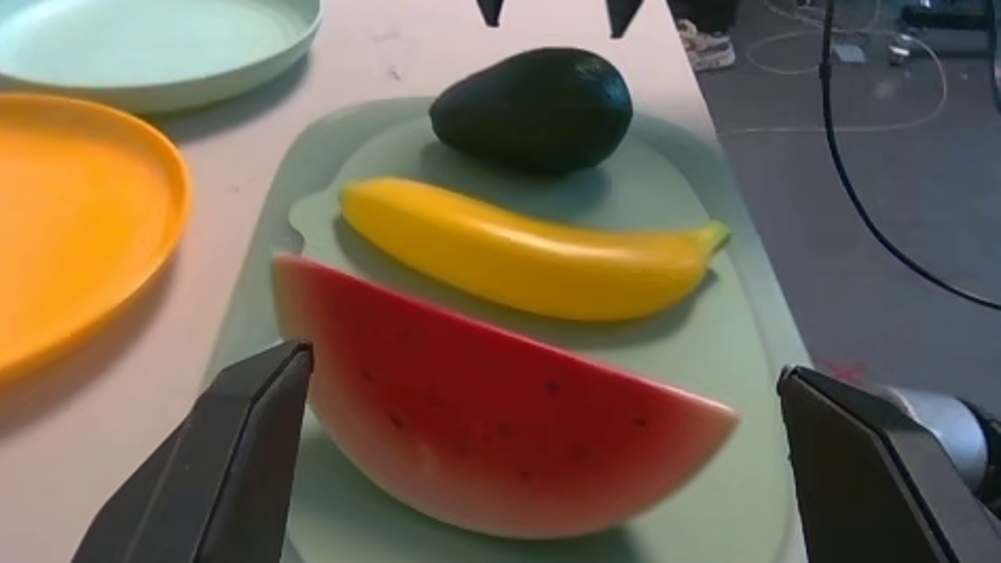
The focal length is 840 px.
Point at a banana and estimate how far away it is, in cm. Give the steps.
Pixel: (557, 271)
Edges: (359, 231), (699, 279)
Size in the image = sqrt((699 - 359)^2 + (279 - 231)^2) = 343 px
Actual size ≈ 13.9 cm
Depth = focal length * actual size / size in the image = 840 * 13.9 / 343 = 34.0 cm
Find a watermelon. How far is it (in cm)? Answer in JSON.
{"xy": [511, 437], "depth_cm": 22.2}
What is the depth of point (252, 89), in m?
0.451
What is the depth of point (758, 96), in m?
2.235
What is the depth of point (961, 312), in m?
1.582
